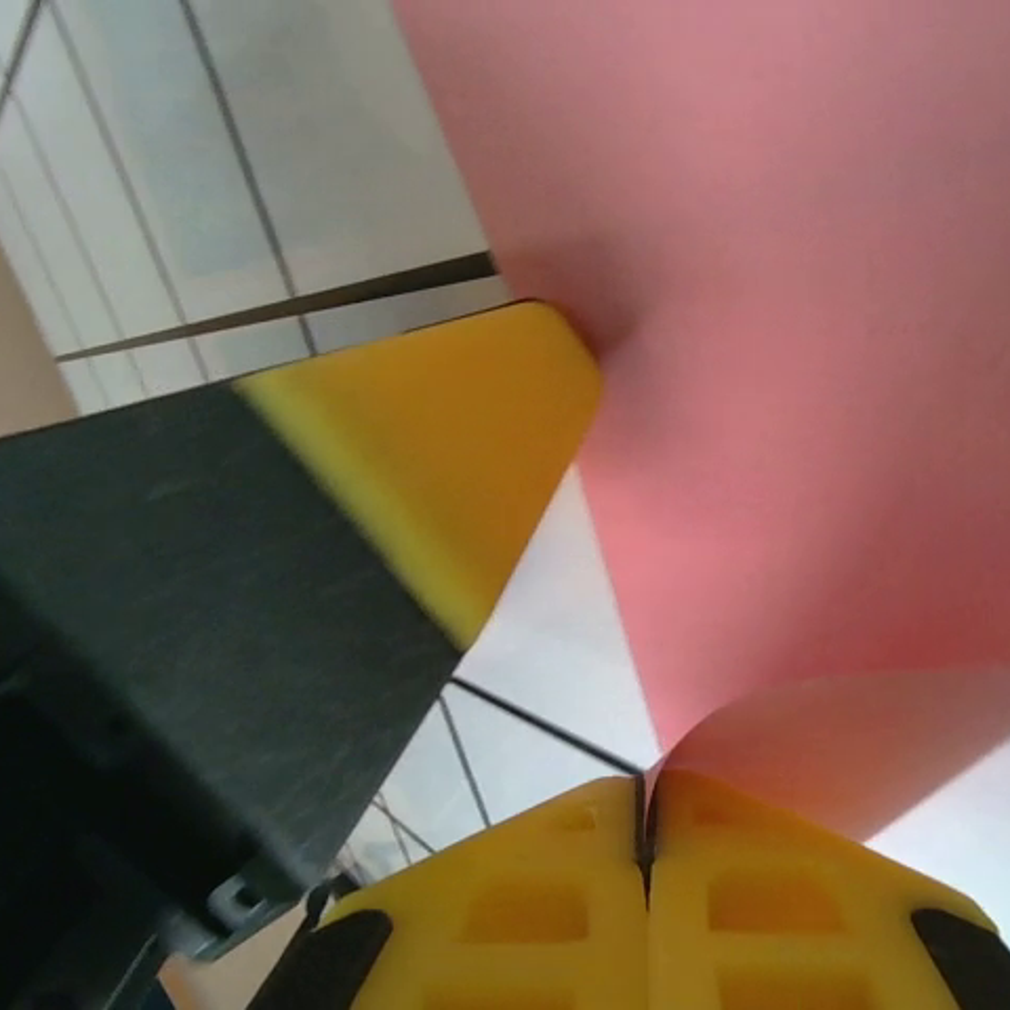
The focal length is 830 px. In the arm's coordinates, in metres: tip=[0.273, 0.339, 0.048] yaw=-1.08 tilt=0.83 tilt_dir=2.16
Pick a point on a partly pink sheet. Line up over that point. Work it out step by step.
Partly pink sheet: at (926, 283)
Where the gripper would land: (831, 676)
Offset right in the picture ≈ 0.006 m
Offset up in the picture ≈ 0.055 m
Picture right, in the arm's axes = (cos(yaw), sin(yaw)) = (cos(-1.08), sin(-1.08)) = (0.471, -0.882)
Picture up, in the arm's axes = (-sin(yaw), cos(yaw)) = (0.882, 0.471)
Move = offset right × picture right + offset up × picture up = 0.006 × (0.471, -0.882) + 0.055 × (0.882, 0.471) = (0.051, 0.021) m
Goal = tip + move = (0.273, 0.339) + (0.051, 0.021) = (0.324, 0.360) m
Distance to move = √(0.051² + 0.021²) = 0.055 m
Lined up before moving (within 0.02 m)? 0.055 ≥ 0.02, so no
